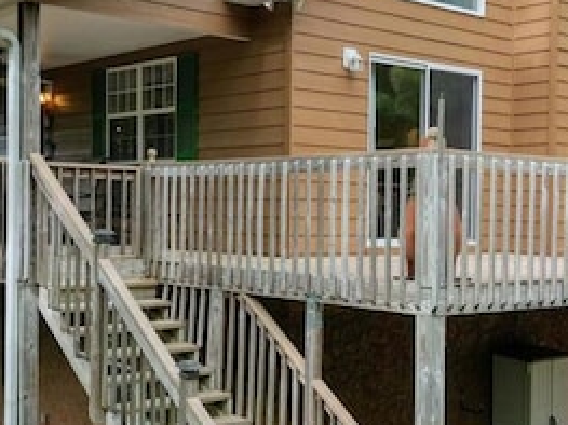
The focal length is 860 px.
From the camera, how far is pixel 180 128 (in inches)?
376

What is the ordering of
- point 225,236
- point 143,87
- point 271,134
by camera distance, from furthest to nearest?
point 143,87 → point 271,134 → point 225,236

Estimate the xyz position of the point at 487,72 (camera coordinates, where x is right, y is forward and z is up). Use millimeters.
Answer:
(2366, 9857, 1634)

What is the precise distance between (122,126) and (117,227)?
1266 millimetres

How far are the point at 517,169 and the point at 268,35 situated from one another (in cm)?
329

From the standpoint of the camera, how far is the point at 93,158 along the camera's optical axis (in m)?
11.0

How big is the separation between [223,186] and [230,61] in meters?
2.20

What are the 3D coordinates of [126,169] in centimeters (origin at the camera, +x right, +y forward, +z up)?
(-141, 785, 39)

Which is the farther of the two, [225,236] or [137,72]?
[137,72]

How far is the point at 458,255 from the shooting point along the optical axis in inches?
244

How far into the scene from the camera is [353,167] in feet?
20.0

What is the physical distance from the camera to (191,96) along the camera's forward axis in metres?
9.36

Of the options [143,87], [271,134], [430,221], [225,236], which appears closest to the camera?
[430,221]

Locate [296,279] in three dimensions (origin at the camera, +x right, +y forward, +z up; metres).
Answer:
(0.10, 6.40, -0.50)

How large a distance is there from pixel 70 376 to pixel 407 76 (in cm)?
578

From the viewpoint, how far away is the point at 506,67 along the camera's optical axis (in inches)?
396

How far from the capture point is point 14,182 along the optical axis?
7496 mm

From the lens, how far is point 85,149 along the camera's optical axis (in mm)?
11348

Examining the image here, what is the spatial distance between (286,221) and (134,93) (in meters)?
4.56

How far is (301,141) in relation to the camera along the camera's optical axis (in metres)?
8.27

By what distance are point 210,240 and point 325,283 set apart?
1345 mm

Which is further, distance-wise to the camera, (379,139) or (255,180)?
(379,139)

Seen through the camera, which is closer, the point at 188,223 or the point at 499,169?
the point at 499,169
